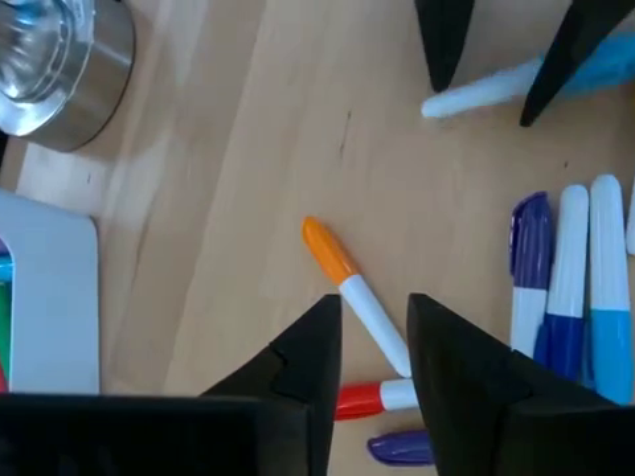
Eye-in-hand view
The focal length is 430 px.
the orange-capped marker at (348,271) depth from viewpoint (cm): 19.9
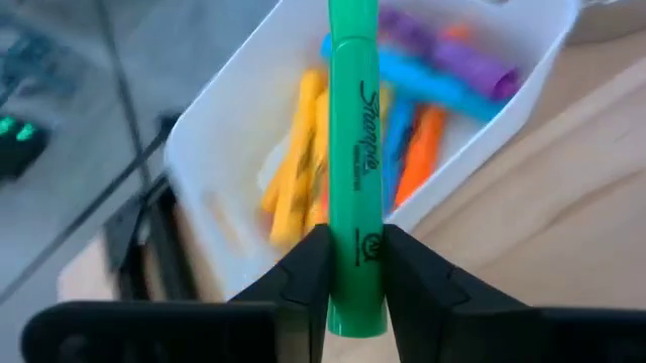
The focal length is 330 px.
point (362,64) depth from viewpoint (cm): 11.0
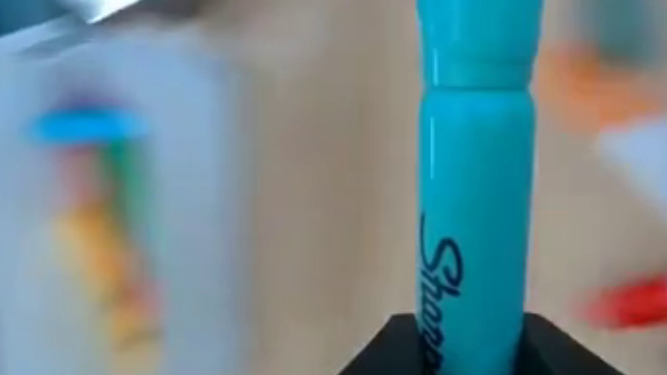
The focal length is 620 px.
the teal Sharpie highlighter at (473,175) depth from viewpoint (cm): 8.0
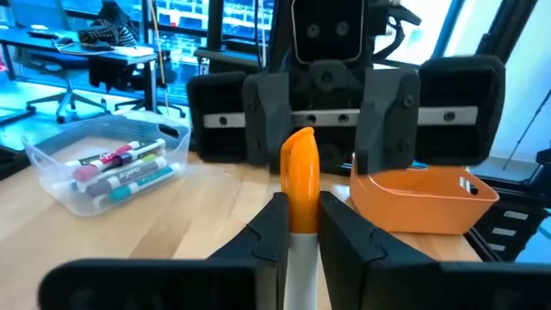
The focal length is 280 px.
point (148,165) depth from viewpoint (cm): 42.9
